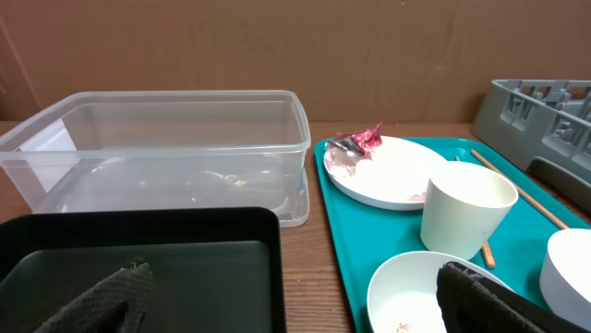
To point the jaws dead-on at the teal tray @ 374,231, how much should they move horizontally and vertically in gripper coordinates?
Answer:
90mm to the right, then 146mm down
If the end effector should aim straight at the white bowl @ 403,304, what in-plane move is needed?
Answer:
91mm to the right, then 144mm down
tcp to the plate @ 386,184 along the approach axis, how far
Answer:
297mm
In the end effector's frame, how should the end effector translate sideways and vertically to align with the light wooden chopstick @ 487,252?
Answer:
200mm to the right, then 145mm down
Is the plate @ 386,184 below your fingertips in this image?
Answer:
no
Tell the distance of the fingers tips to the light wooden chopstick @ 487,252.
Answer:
300mm
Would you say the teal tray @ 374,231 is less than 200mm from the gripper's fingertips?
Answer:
no
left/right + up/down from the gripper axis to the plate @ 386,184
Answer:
127mm to the right, then 135mm down
